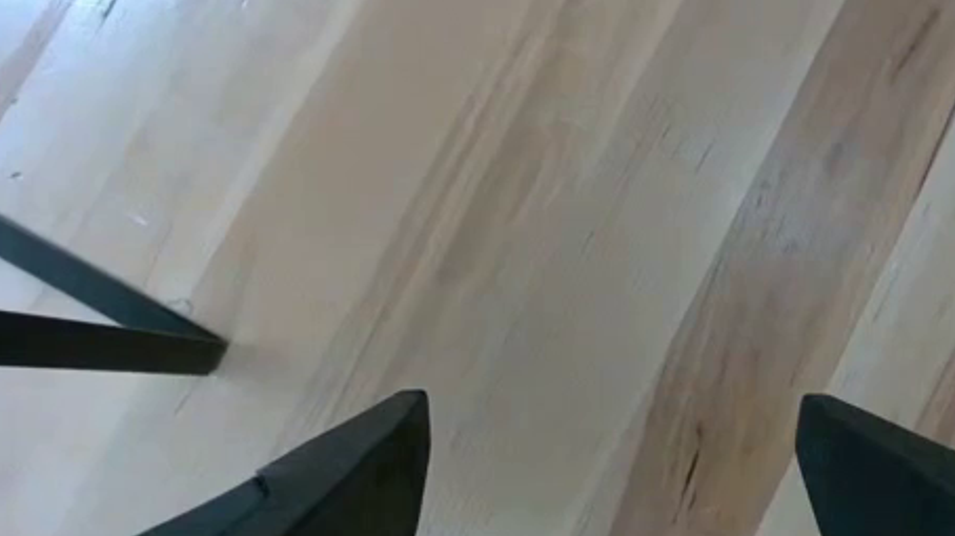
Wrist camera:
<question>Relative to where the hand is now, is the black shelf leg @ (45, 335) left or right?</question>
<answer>Left</answer>
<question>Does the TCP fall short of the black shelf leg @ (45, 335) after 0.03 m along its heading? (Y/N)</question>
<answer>Y</answer>
